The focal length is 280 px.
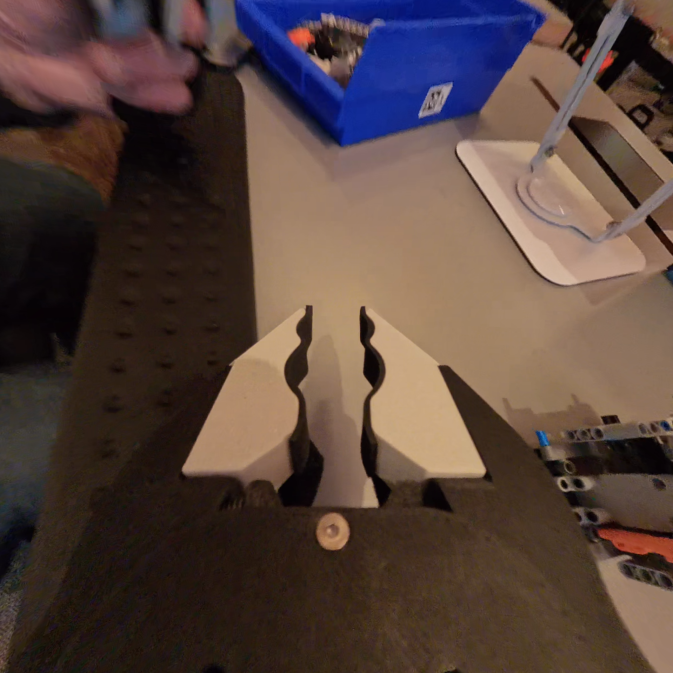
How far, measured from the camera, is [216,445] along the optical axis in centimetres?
6.8

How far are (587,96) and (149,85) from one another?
737mm

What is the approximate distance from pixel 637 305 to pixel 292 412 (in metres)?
0.393

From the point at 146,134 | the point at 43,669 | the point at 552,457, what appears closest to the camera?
the point at 43,669

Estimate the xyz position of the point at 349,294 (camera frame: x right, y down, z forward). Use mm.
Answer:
(10, -35, 233)

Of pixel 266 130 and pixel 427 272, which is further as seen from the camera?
pixel 266 130

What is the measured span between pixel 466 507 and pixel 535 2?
1033mm

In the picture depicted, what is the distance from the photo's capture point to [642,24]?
4.941ft

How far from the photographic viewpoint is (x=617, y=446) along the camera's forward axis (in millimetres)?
163

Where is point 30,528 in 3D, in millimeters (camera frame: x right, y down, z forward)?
(-260, 163, 240)

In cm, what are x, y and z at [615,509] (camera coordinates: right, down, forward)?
(14.8, 9.2, 15.0)

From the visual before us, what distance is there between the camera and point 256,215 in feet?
0.822

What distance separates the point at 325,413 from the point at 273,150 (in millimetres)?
272

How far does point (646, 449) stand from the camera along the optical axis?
159 millimetres

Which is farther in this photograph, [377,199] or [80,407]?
[377,199]

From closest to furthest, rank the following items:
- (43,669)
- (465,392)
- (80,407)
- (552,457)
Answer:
(43,669), (465,392), (80,407), (552,457)

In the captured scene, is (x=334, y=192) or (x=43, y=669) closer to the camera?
(x=43, y=669)

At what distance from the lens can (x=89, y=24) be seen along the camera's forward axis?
0.166 meters

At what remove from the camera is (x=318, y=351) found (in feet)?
0.675

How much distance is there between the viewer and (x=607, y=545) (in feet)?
0.503

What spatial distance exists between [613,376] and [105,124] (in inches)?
19.93

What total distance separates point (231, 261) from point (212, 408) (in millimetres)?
151

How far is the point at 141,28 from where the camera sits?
0.502 ft
